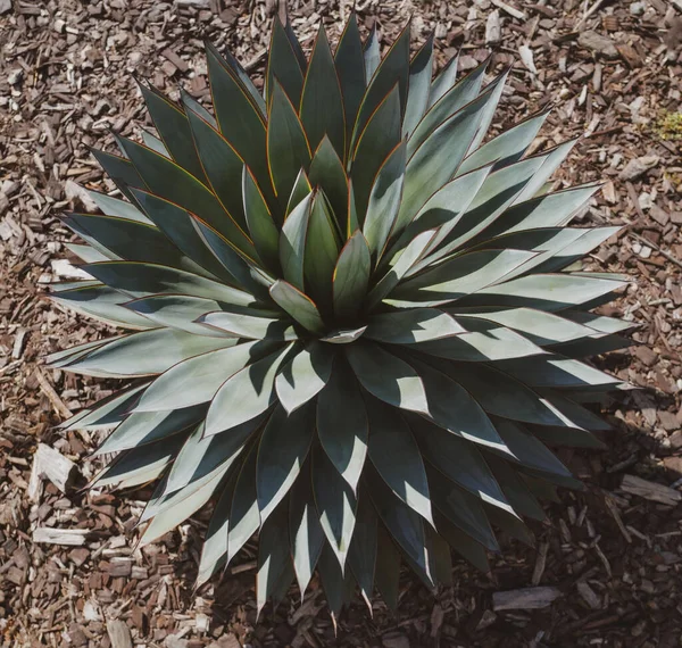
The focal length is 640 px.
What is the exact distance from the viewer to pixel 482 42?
3.54m

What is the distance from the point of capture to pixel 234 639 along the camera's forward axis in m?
2.78

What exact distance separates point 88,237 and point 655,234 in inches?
105

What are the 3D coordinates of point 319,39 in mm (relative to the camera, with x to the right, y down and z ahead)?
(-68, -923, 2088)

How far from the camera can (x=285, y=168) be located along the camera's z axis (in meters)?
2.23

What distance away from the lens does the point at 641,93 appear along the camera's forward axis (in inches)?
135

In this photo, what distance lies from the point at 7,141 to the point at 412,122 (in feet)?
7.69

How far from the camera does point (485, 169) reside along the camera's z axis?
1924 mm

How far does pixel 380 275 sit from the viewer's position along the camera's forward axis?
227cm

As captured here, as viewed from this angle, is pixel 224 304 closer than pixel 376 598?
Yes

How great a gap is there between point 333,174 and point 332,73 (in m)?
0.37

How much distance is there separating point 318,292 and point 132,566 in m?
1.62

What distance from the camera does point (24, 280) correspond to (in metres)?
3.29

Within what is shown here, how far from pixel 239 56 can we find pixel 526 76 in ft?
5.17

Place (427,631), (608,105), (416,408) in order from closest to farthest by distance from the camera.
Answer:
1. (416,408)
2. (427,631)
3. (608,105)

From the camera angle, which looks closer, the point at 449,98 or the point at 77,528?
the point at 449,98

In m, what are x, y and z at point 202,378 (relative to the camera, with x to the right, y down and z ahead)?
(-0.44, 0.17, 2.07)

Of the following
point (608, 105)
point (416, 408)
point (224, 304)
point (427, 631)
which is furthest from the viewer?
point (608, 105)

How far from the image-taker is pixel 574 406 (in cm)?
242

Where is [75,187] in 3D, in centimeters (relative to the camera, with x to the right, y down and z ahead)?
(-138, -71, 335)

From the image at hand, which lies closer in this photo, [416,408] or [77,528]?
[416,408]

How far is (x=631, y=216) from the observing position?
3277mm

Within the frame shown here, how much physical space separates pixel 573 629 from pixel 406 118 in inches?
88.2
